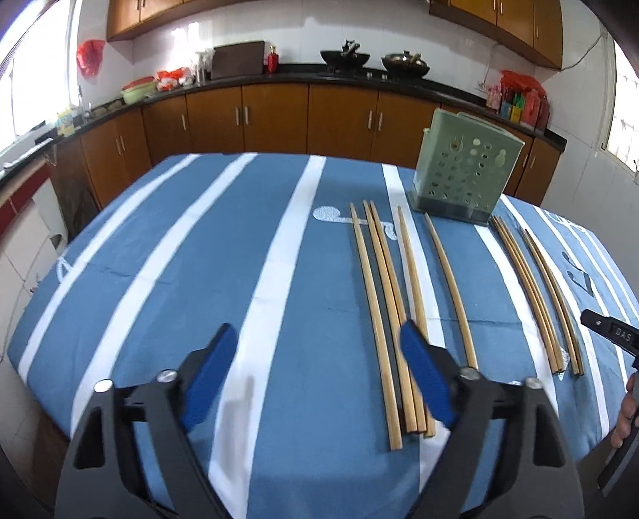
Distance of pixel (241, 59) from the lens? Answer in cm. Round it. 130
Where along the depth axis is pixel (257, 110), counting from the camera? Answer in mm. 1176
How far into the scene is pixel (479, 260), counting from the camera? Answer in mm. 247
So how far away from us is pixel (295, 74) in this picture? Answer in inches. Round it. 47
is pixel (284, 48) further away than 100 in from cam no
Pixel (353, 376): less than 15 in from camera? yes
